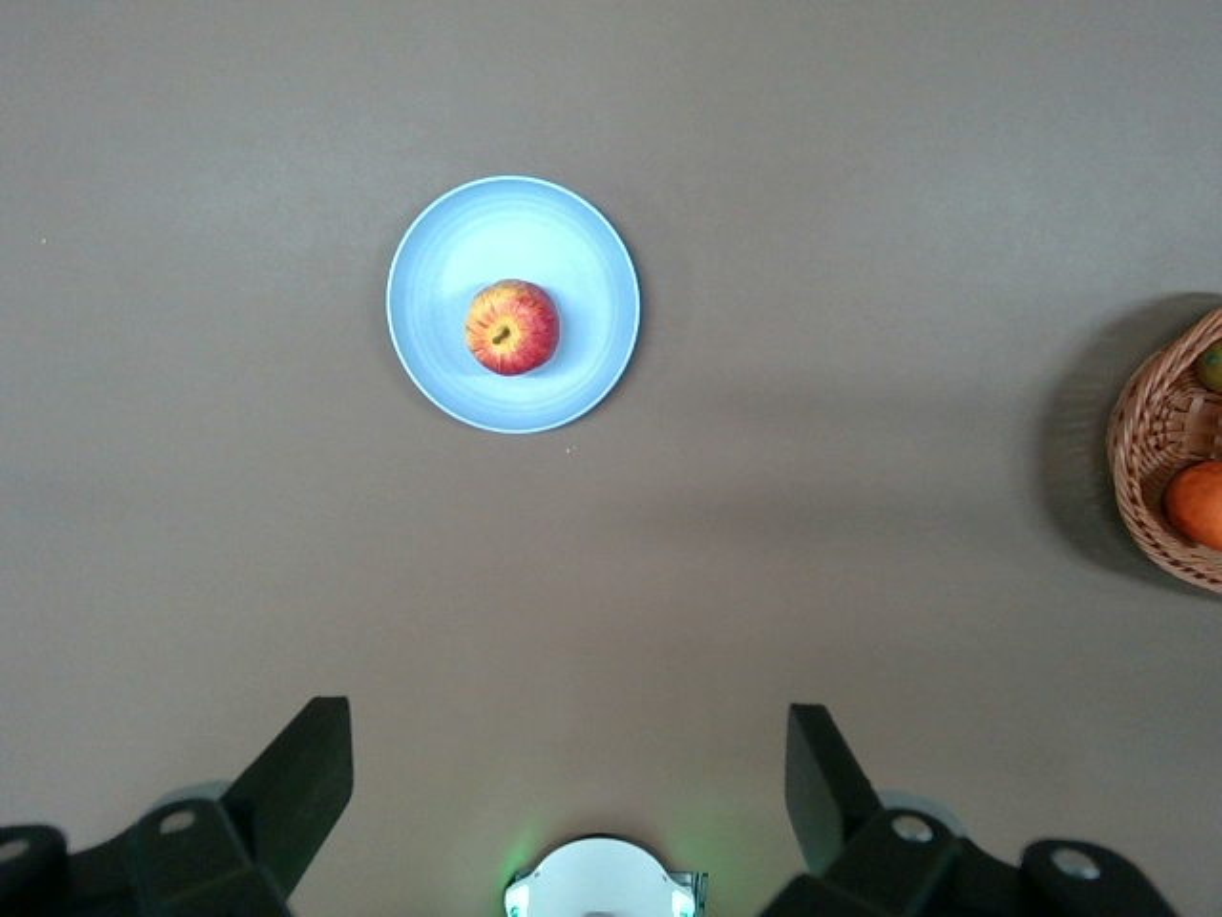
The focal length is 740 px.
the apple at (510,316) span across (centimetres) = 7
breadth of the blue plate at (503,228) (centimetres) = 20
camera depth of the apple at (510,316) (centimetres) = 55
depth to the blue plate at (503,228) (centimetres) = 58
